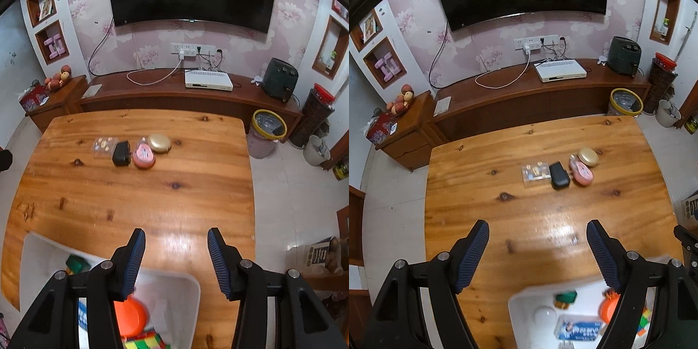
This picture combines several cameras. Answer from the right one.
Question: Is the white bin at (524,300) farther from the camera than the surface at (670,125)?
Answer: no

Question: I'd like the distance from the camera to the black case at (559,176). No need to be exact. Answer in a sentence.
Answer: The black case at (559,176) is at a depth of 34 centimetres.

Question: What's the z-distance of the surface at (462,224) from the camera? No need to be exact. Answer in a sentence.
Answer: Looking through the camera, the surface at (462,224) is about 35 centimetres away.

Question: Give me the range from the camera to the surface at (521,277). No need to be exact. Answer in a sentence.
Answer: From where the picture was taken, the surface at (521,277) is about 29 centimetres away.

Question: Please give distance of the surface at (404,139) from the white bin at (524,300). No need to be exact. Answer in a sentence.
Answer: The vector from the surface at (404,139) to the white bin at (524,300) has a length of 117 centimetres.

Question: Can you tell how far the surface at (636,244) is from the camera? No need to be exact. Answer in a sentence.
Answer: The surface at (636,244) appears at a camera distance of 28 centimetres.

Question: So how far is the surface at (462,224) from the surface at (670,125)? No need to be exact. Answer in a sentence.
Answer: Between the surface at (462,224) and the surface at (670,125), the distance is 177 centimetres.

